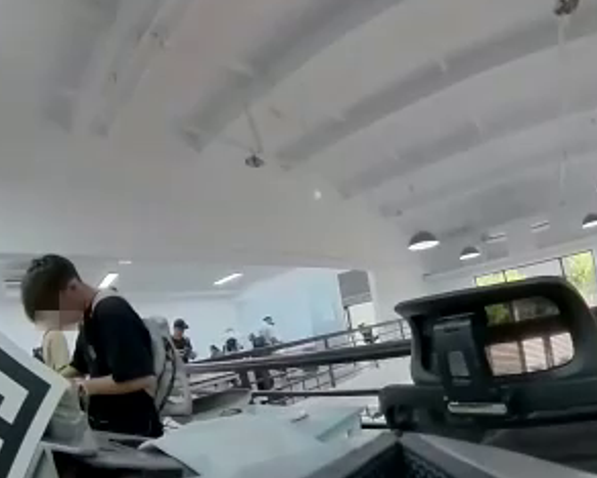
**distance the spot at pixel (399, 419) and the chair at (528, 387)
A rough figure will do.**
~31cm

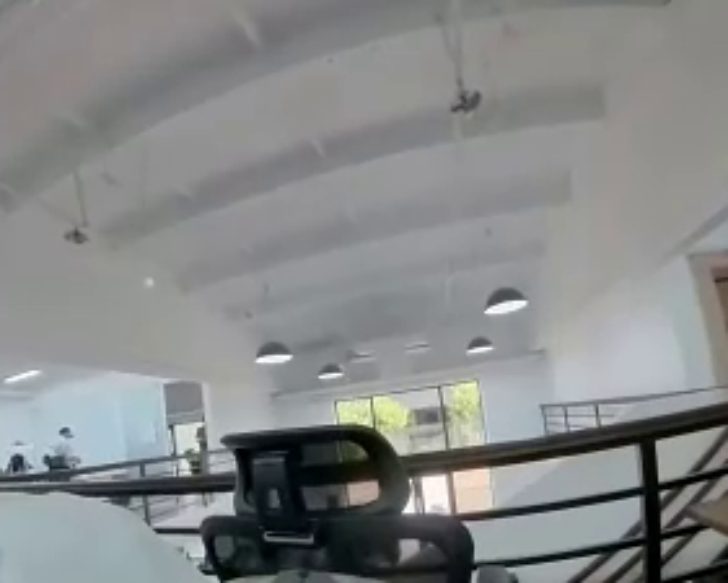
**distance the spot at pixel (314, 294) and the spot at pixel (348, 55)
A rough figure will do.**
~408cm

